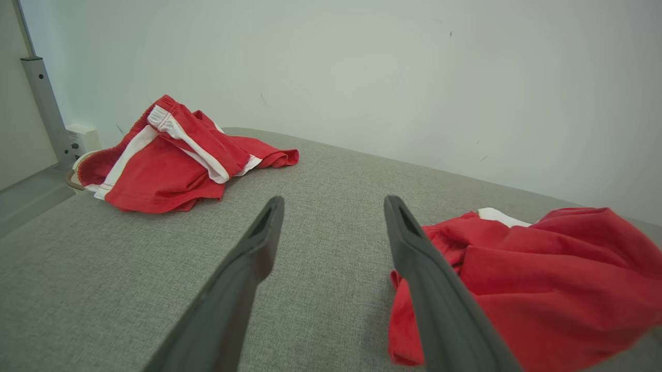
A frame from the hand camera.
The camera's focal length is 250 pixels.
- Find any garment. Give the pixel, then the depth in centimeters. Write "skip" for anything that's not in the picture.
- <543, 279>, 17 centimeters
